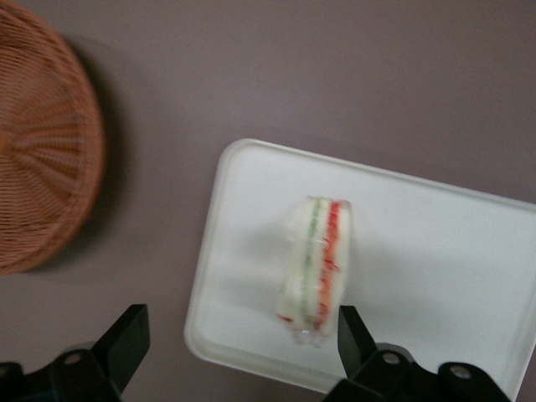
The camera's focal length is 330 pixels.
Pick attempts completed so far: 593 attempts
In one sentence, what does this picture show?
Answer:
It shows my two black gripper fingers above a greyish surface, with a wrapped sandwich-like item on a white tray and part of a round woven basket nearby.
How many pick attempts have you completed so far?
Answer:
593 attempts
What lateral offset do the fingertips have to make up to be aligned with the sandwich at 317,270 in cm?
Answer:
6.3 to the right
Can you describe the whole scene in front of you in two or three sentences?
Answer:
A white rectangular tray with rounded corners lies on a plain greyish-brown surface and runs out of view on the right. On it is a pale item that looks like a wrapped sandwich, with green and red layers. A round reddish-brown wicker piece is partly visible at the upper left, and my black gripper fingers reach in from the bottom edge.
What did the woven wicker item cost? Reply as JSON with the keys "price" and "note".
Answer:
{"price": null, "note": "I can't tell the price from the photo."}
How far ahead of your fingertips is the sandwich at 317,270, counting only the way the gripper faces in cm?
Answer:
17.4
